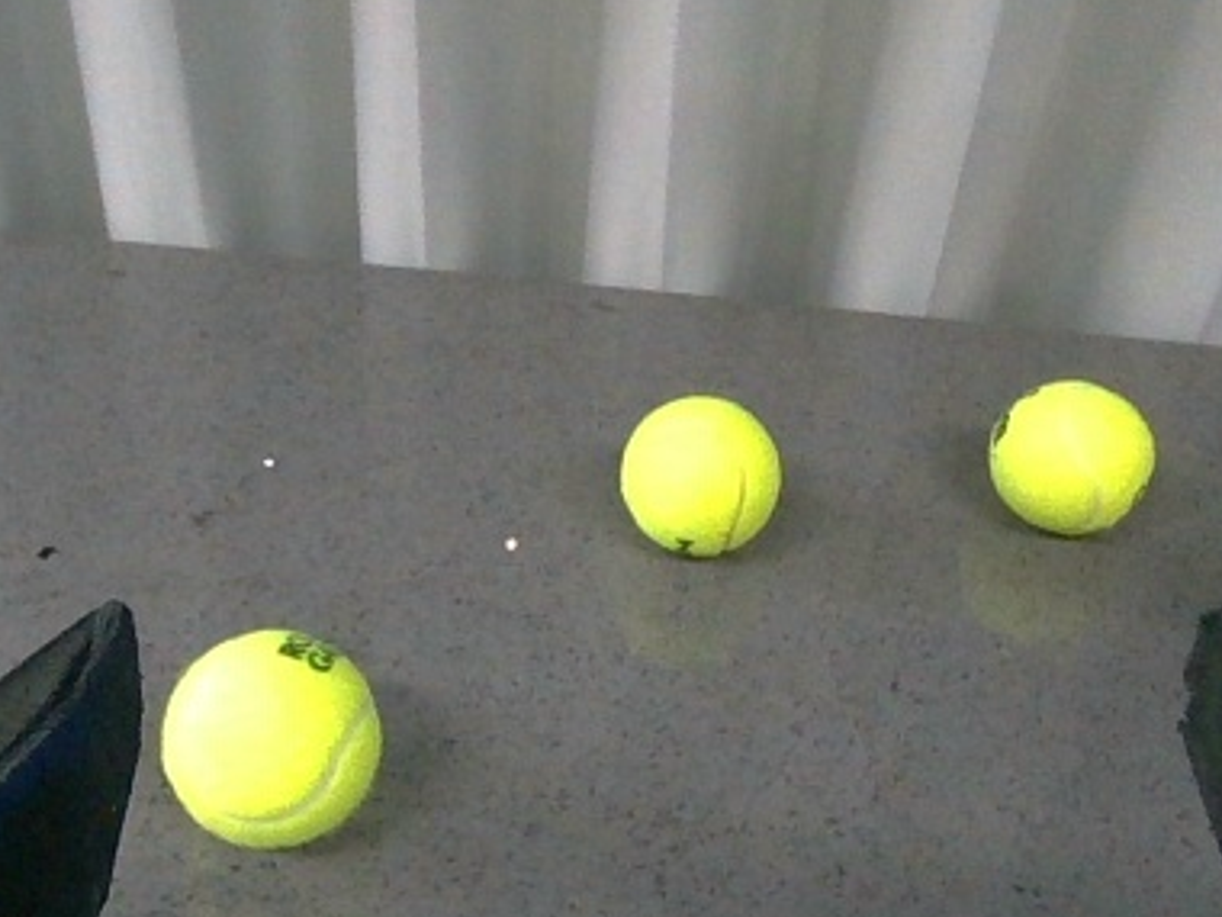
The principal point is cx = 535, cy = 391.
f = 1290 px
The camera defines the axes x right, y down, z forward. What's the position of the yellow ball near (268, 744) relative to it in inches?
-3.0, 4.0, 14.6

